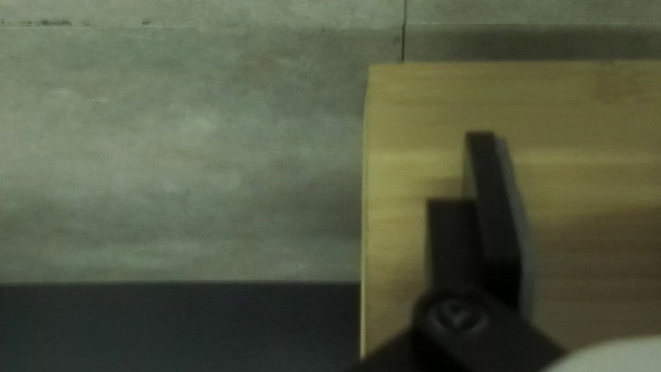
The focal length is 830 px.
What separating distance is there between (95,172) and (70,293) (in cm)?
21.4

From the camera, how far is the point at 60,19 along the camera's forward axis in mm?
305

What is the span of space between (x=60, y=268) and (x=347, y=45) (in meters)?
0.326

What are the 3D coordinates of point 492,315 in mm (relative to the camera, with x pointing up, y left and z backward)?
(-16, -21, -105)

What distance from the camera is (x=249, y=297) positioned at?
600 mm

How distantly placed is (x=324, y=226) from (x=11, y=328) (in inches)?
10.37

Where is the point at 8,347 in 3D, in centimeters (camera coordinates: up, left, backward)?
(-11.2, 22.3, -60.3)

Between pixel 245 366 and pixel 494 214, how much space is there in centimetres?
48.9

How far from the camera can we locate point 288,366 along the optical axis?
23.03 inches

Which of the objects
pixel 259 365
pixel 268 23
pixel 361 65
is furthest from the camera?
pixel 259 365

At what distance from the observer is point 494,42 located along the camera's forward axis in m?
0.308

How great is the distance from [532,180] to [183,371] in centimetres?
46.3

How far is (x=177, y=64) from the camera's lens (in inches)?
12.99

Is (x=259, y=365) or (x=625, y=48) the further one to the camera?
(x=259, y=365)

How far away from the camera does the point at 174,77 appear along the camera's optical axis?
33.9 cm

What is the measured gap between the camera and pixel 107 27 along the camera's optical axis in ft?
1.012

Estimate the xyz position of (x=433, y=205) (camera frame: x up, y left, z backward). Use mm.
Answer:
(-3, -17, -134)

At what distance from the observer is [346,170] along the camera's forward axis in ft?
1.355

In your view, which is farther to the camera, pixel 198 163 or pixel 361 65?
pixel 198 163

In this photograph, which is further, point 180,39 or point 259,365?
point 259,365

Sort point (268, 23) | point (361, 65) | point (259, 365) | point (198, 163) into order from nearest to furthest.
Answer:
point (268, 23), point (361, 65), point (198, 163), point (259, 365)

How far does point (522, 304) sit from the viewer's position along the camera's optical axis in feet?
0.373

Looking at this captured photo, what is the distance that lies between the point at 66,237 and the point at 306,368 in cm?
18.7
